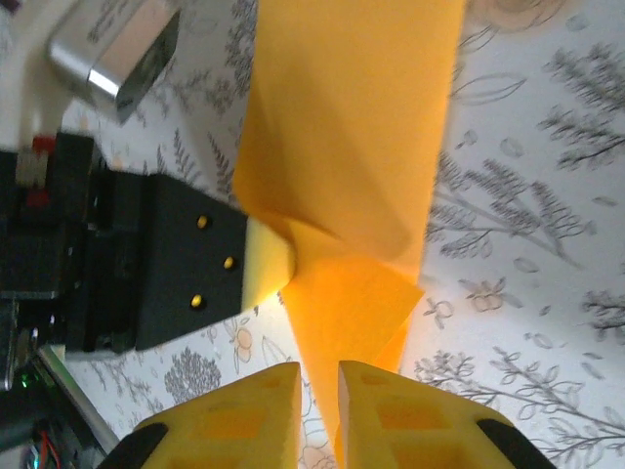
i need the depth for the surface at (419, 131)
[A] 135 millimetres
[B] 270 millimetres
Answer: A
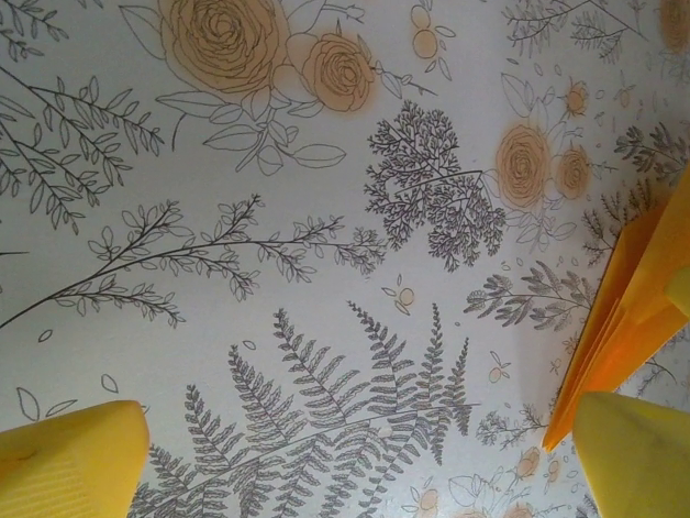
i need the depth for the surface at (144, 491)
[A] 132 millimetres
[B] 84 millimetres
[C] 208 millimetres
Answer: A
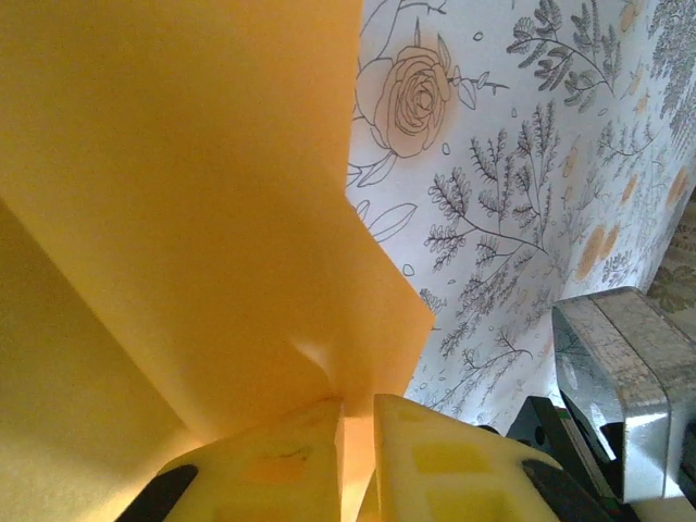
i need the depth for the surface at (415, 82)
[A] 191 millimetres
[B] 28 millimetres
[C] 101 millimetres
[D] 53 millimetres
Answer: C
